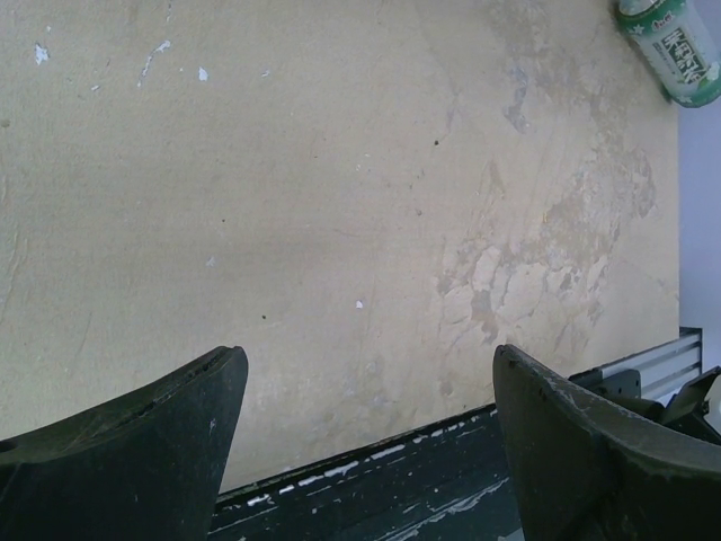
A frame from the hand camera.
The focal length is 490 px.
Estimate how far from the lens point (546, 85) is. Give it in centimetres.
44.6cm

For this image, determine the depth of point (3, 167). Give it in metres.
0.219m

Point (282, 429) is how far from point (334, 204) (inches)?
5.6in

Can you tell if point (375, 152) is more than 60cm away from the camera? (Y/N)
N

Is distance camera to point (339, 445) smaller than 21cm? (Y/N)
N

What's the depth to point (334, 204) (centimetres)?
31.4cm

